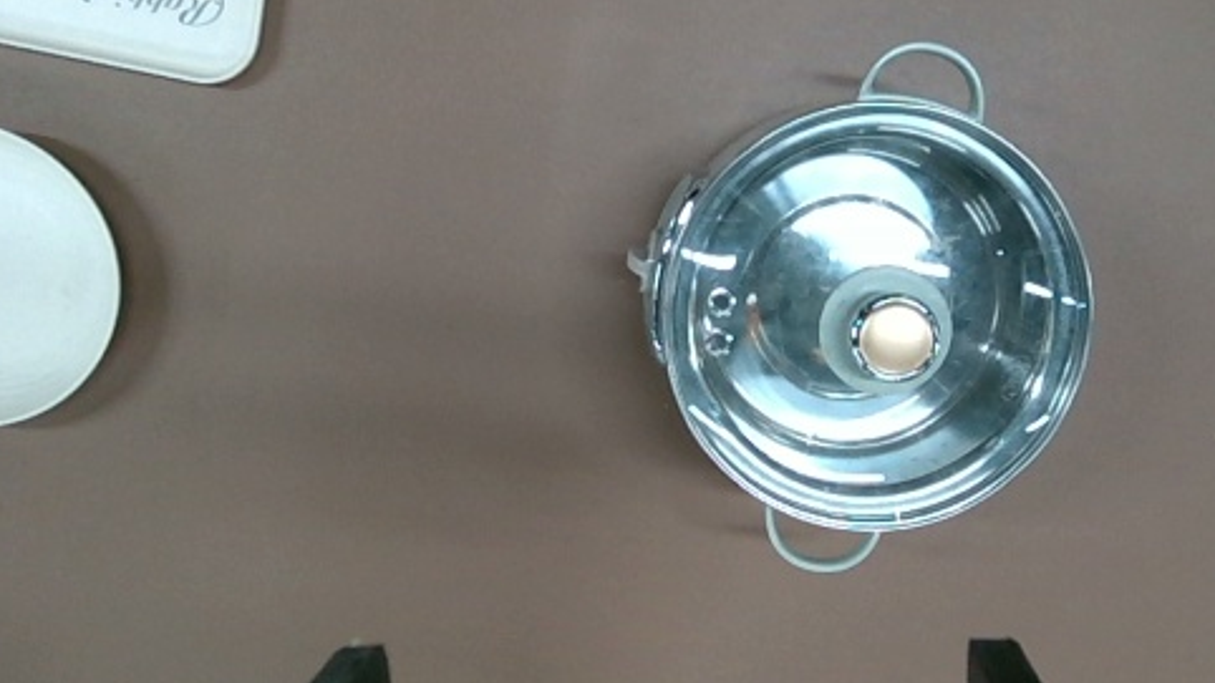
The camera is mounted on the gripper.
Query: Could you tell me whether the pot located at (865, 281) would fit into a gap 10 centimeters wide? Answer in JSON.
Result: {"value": false}
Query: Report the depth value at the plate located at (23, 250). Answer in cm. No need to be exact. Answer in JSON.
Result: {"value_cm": 64}
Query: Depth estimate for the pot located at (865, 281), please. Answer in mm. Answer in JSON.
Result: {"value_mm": 508}
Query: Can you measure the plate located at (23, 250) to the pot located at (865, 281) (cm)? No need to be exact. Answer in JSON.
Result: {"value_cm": 55}
